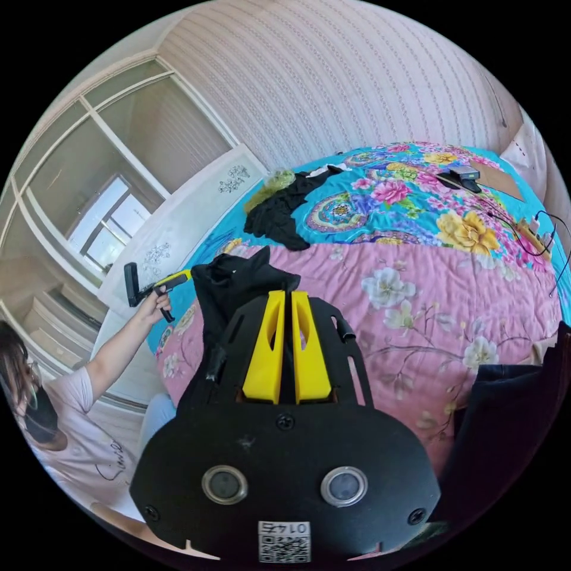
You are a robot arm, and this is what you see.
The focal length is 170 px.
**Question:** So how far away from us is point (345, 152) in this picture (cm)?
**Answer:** Depth: 100.7cm.

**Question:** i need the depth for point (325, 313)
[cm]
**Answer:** Looks like 9.5cm.

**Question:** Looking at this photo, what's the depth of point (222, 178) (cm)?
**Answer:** 120.0cm or so.

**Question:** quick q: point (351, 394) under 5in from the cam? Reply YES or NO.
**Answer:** YES.

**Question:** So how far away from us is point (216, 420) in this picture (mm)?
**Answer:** Somewhere near 43mm.

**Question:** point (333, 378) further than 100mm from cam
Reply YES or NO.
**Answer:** NO.

